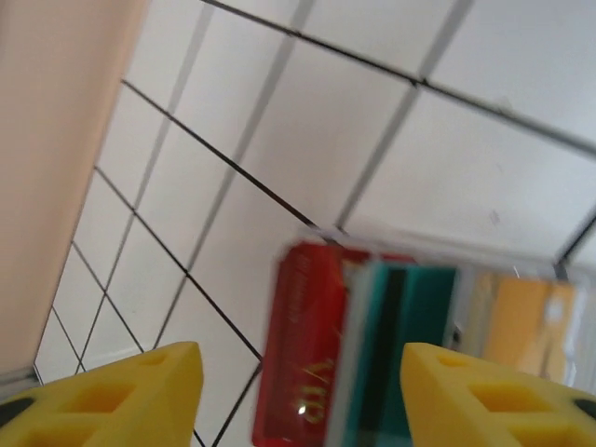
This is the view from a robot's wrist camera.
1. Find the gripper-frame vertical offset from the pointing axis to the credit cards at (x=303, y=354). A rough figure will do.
Down 4 cm.
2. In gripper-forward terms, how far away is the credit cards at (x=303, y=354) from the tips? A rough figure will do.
4 cm.
